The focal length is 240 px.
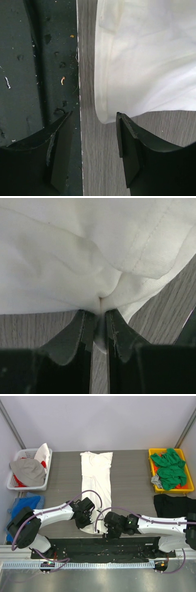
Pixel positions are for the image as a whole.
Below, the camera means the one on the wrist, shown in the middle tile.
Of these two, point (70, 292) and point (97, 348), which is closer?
point (70, 292)

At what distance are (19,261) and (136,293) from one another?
63mm

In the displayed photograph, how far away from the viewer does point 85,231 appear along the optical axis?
4.15 inches

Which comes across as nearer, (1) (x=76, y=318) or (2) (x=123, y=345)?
(2) (x=123, y=345)

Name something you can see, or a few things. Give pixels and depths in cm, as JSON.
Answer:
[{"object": "white t-shirt", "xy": [62, 224], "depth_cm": 10.4}]

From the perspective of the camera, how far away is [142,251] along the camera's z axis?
101mm

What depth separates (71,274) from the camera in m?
0.123

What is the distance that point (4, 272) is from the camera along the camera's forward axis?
0.402 feet

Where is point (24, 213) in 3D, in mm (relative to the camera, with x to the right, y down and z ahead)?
(-32, -36, 101)

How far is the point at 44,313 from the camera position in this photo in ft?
0.504

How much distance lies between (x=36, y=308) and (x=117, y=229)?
7.2cm

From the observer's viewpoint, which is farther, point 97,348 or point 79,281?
point 97,348

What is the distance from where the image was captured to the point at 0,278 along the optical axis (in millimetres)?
126

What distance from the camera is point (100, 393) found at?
0.218 meters

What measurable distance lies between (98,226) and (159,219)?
2.6 cm

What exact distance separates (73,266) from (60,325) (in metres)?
0.055

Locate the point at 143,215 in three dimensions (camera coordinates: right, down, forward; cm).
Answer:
(1.8, -3.2, 9.3)

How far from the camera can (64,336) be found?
0.092 metres
